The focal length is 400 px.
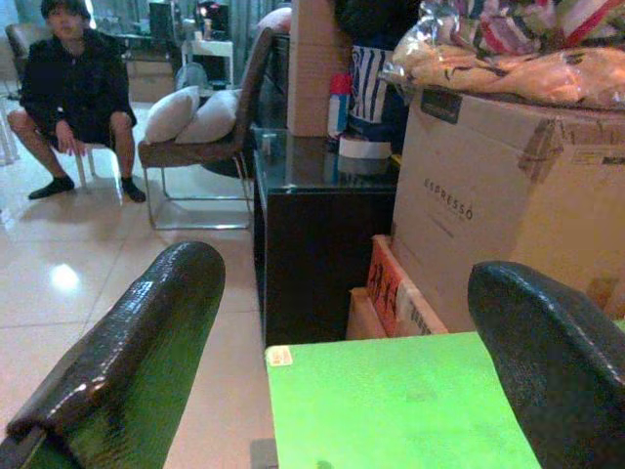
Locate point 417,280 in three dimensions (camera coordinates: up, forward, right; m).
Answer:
(-0.084, 0.715, 0.184)

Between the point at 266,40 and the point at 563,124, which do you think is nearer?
the point at 563,124

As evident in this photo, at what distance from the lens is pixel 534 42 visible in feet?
1.646

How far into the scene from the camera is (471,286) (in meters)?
0.102

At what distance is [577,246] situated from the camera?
1.600 feet

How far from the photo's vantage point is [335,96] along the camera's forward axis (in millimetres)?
1072

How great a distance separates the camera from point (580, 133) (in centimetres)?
41.5

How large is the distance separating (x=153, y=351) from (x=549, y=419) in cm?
7.2

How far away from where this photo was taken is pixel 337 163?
3.139 ft

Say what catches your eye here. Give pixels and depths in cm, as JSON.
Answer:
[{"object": "cardboard box", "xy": [508, 224], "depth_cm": 47.9}]

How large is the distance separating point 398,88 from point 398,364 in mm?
519

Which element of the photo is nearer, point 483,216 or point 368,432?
point 368,432

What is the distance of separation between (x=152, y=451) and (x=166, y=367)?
1.5cm

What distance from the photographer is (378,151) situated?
99.7cm

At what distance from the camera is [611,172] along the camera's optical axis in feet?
1.460

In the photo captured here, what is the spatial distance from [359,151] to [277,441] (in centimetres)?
77.8

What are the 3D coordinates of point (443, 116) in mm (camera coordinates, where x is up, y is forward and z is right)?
(183, 611, 198)

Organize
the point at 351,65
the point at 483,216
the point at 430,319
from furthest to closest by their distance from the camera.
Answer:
1. the point at 351,65
2. the point at 430,319
3. the point at 483,216
